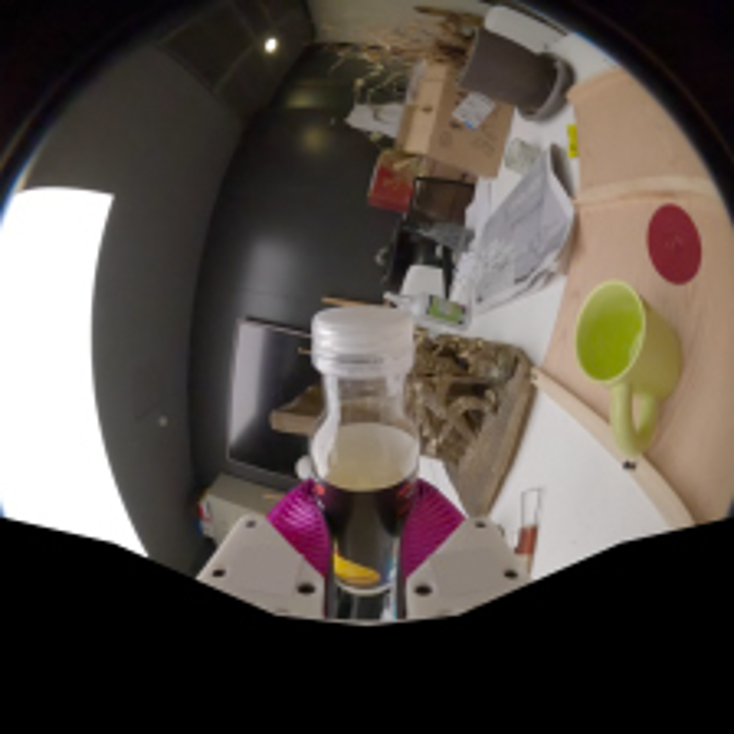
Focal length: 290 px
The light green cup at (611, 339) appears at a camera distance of 17.8cm.
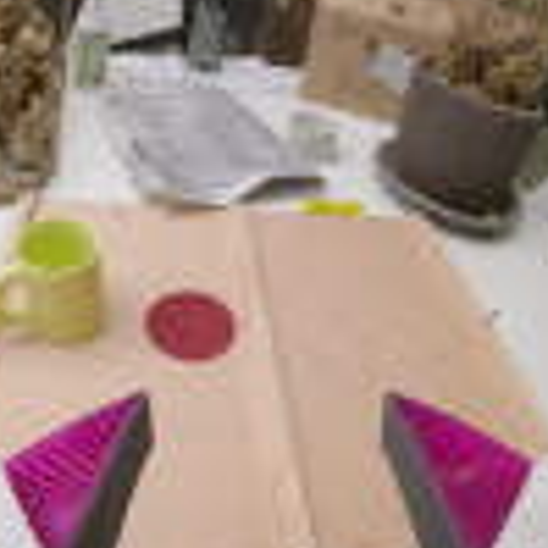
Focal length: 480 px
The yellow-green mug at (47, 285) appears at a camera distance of 36.9cm.
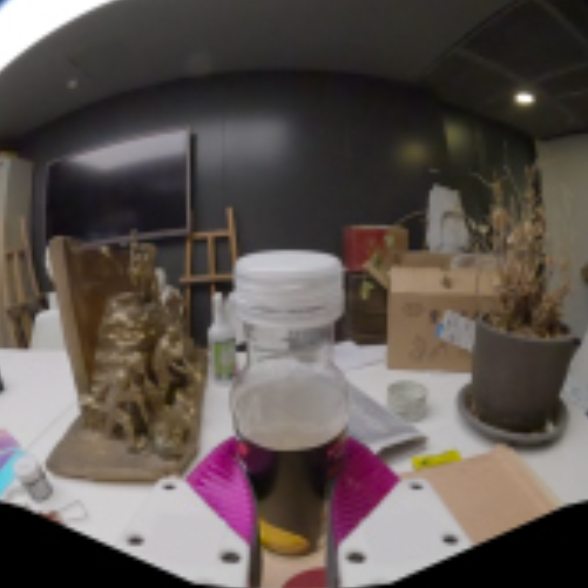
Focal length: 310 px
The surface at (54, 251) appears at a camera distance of 41.7cm.
